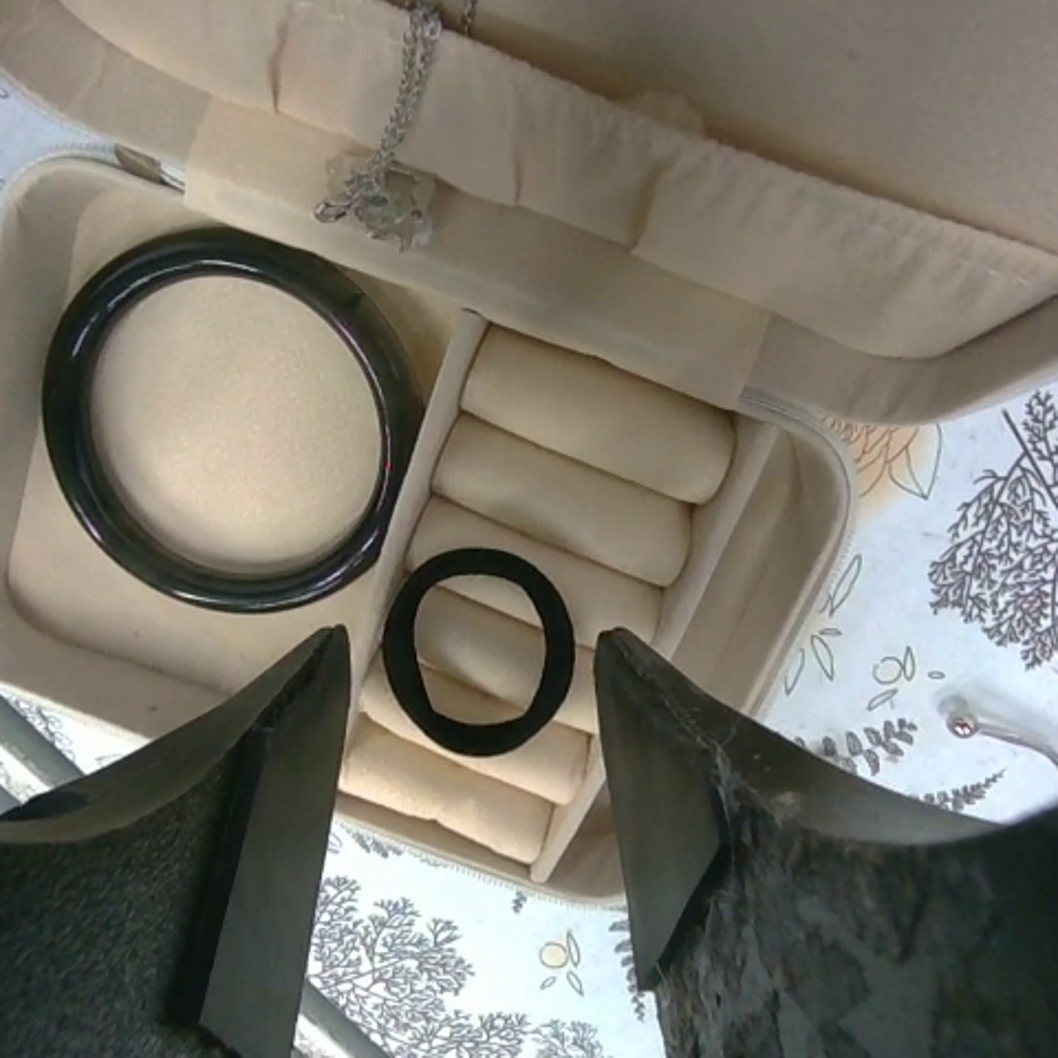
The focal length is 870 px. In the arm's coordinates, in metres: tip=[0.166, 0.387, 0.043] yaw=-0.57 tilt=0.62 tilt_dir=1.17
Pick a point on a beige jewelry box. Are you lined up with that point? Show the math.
Beige jewelry box: at (737, 225)
Spot straight below the gripper: (479, 627)
Gap right in the image ≈ 0.038 m
Gap up in the image ≈ 0.067 m
Image right, in the arm's axes = (cos(yaw), sin(yaw)) = (cos(-0.57), sin(-0.57)) = (0.842, -0.540)
Image up, in the arm's axes = (-sin(yaw), cos(yaw)) = (0.540, 0.842)
Move = gap right · image right + gap up · image up = 0.038 · (0.842, -0.540) + 0.067 · (0.540, 0.842) = (0.068, 0.036) m
New position = tip + move = (0.166, 0.387) + (0.068, 0.036) = (0.234, 0.423) m
Distance to move = √(0.068² + 0.036²) = 0.077 m
Lined up (within 0.02 m)? 0.077 ≥ 0.02, so no
